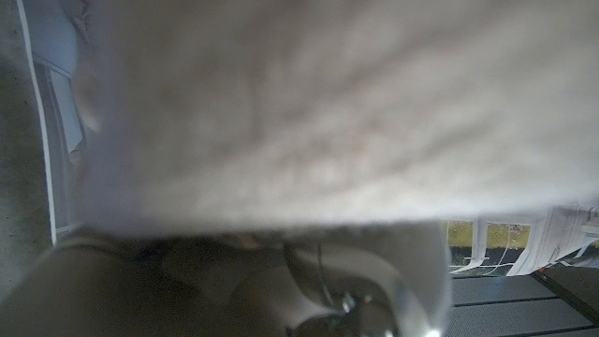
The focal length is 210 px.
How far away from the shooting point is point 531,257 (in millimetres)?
592

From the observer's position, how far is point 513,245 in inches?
23.20

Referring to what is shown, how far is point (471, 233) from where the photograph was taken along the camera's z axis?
0.59 m
